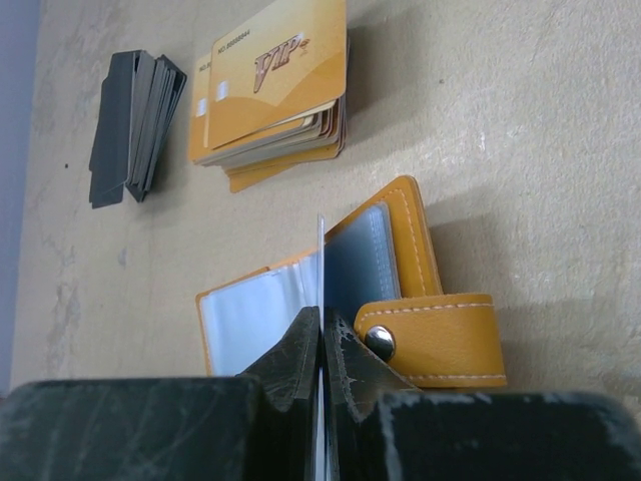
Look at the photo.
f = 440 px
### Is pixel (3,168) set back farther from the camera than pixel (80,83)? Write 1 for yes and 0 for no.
1

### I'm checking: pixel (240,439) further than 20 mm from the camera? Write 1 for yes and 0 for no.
1

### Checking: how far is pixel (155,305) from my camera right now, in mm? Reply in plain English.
Roughly 290 mm.

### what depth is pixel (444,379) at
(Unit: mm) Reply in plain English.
Looks like 99 mm.

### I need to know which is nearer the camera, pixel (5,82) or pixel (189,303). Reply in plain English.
Should be pixel (189,303).

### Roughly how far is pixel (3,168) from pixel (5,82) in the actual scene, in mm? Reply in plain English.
Roughly 130 mm.

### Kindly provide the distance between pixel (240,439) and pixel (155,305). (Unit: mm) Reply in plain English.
Around 280 mm.

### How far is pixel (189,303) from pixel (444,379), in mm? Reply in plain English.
It's about 193 mm.

